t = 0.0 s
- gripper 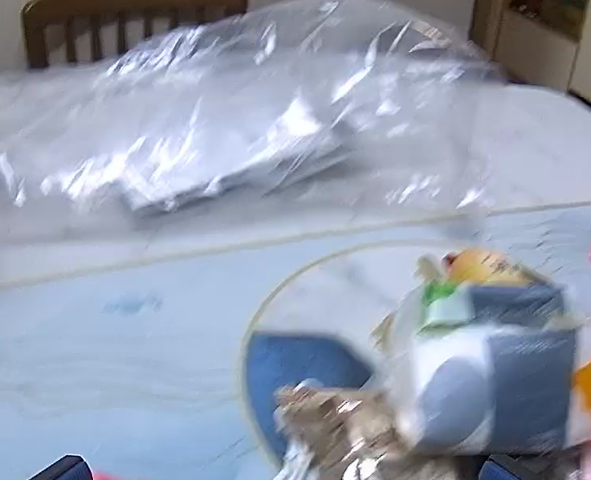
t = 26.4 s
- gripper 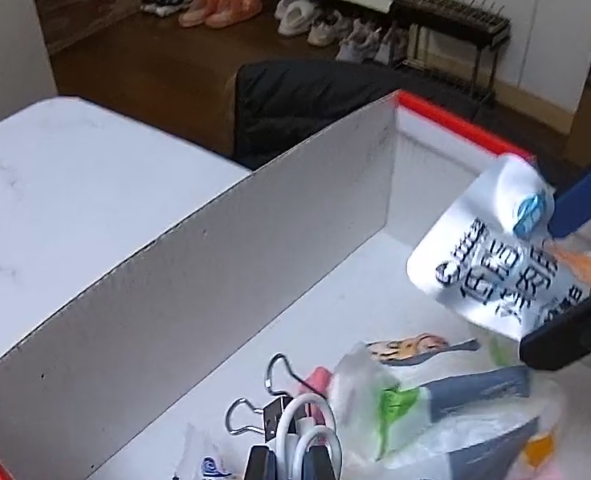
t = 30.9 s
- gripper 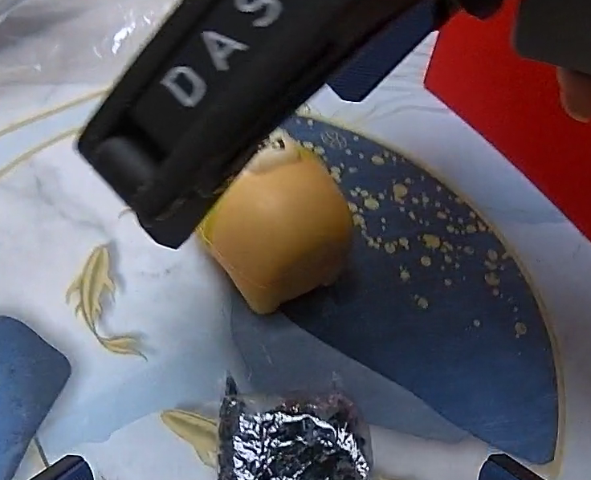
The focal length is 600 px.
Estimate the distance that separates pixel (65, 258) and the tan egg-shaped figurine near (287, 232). 8.6 cm.
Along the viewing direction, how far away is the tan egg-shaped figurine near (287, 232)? 18.1 cm.
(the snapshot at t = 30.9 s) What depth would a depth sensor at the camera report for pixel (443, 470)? 17.4 cm.
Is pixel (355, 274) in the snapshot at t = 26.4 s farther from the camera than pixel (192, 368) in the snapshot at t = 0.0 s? Yes.
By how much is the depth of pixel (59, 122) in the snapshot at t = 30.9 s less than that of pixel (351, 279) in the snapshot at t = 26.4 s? 10.6 cm.
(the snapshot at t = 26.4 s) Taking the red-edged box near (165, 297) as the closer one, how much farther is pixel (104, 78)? 180.5 cm.
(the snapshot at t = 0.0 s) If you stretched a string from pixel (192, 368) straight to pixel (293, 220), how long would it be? 15.7 cm.
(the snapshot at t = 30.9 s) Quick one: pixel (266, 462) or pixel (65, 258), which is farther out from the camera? Pixel (65, 258).
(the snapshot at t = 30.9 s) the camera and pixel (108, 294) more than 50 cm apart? No.
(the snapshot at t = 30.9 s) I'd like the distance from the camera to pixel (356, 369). 19.4 cm.
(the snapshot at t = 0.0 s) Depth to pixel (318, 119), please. 41.2 cm.
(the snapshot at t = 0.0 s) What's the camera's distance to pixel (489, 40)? 307.9 cm.
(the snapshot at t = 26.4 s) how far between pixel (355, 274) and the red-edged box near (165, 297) 14.3 cm.
